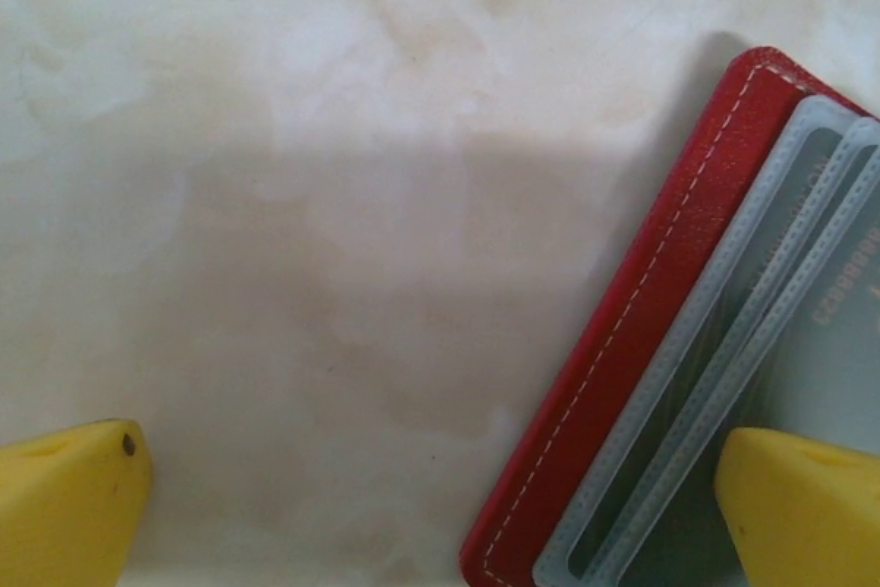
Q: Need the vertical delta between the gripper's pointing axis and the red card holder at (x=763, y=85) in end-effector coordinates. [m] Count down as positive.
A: -0.054
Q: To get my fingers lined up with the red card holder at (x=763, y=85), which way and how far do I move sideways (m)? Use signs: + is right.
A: 0.054
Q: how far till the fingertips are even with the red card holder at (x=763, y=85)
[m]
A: 0.028
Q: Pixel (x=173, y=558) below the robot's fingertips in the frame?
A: yes
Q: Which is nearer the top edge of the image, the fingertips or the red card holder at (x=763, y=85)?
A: the red card holder at (x=763, y=85)
